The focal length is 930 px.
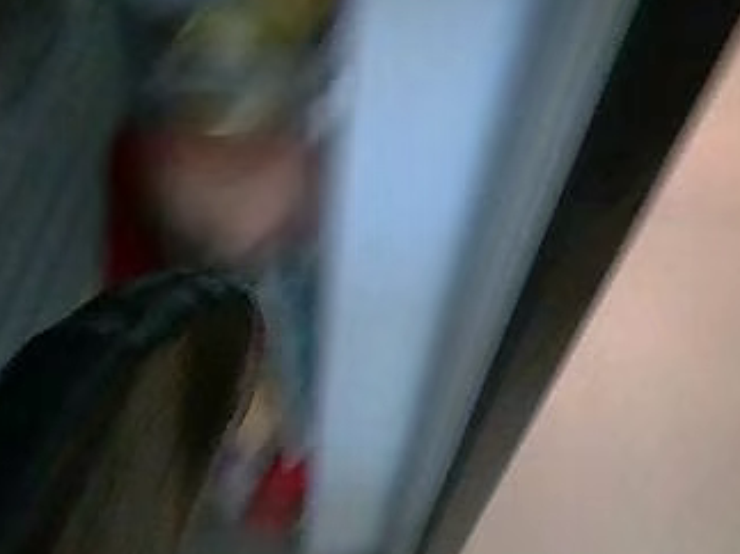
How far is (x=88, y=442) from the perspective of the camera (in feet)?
0.223

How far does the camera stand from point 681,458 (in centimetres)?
84.7

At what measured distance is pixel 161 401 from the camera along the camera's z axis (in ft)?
0.261

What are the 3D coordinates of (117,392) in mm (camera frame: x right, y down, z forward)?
(-19, 9, 72)

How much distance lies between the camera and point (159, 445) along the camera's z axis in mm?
80

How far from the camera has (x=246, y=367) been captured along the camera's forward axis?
10.9 centimetres

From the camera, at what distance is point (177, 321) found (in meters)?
0.083

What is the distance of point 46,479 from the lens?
0.064 m

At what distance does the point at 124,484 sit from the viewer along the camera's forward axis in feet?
0.240

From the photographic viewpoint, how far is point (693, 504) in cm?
82.8
